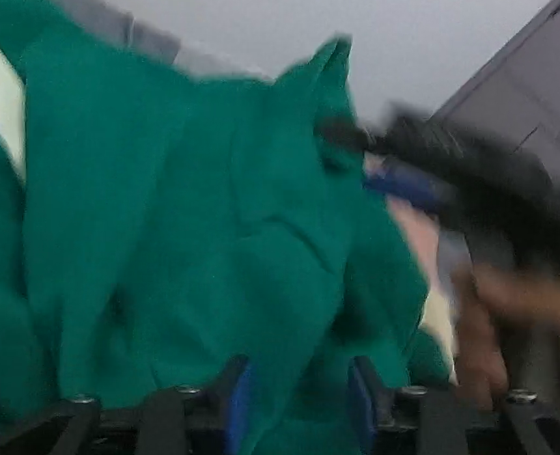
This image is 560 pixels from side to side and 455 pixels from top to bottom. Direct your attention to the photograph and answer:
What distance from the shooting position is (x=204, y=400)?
0.10 m

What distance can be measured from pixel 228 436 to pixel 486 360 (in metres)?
0.20

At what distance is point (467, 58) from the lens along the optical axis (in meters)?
1.68

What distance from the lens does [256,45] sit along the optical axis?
1492 millimetres

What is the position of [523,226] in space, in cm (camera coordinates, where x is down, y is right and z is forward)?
(-0.1, 13.0, 23.7)

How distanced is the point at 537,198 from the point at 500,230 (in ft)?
0.11

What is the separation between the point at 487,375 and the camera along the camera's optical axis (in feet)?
0.78

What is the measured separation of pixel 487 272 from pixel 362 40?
1467 mm

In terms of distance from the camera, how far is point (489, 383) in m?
0.24

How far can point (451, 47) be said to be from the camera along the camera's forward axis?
1.63m

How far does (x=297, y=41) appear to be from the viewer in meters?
1.51

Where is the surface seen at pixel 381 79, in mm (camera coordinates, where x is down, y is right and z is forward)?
(-538, 363, 1676)

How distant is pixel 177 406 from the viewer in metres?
0.09

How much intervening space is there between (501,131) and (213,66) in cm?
142.2

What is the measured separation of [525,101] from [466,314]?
1601 mm

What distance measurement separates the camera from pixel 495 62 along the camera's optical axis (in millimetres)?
1699

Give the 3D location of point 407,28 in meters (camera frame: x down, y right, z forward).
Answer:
(-0.694, 0.435, 1.546)
